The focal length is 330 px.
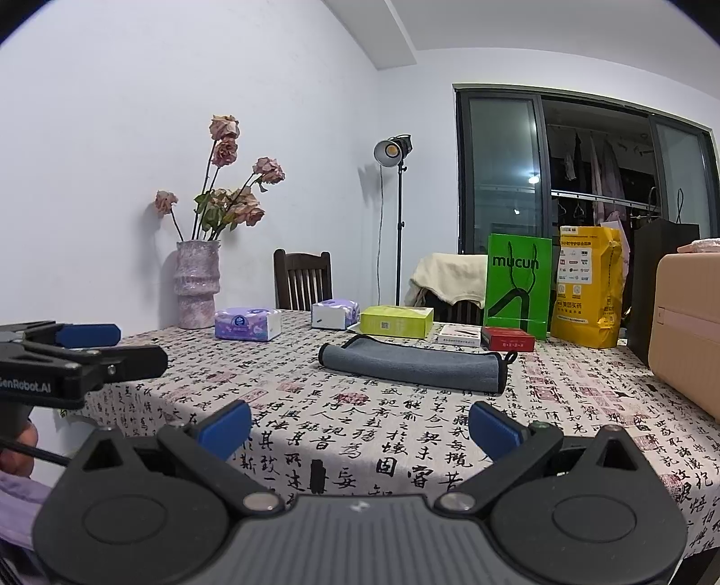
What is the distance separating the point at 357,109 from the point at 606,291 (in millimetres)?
1908

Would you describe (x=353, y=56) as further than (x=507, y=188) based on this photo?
No

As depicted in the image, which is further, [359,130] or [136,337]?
[359,130]

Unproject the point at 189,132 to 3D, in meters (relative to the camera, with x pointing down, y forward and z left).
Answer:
(-0.591, 0.805, 0.529)

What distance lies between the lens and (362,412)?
390 millimetres

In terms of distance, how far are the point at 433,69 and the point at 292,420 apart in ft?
8.987

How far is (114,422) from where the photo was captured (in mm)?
461

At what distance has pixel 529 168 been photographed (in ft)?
6.656

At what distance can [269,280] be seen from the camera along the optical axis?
131.5cm

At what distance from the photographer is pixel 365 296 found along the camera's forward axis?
7.171ft

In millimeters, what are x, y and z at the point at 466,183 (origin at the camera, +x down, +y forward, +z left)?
(-1014, 2186, -761)

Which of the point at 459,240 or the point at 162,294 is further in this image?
the point at 459,240

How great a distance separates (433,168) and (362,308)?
1.125 meters

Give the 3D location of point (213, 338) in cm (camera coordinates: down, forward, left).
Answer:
(3.3, 73.7, 35.1)

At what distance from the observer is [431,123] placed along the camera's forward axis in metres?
2.111

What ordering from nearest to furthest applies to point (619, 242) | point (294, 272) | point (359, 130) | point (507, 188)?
point (619, 242) → point (294, 272) → point (359, 130) → point (507, 188)

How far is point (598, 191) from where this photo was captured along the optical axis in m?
2.578

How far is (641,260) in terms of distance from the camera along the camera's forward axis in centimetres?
62.2

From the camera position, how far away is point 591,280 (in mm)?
695

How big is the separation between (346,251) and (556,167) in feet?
8.689

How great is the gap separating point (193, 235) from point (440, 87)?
2252mm

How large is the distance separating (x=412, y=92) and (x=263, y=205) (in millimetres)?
1769

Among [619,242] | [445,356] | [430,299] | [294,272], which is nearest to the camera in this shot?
[445,356]
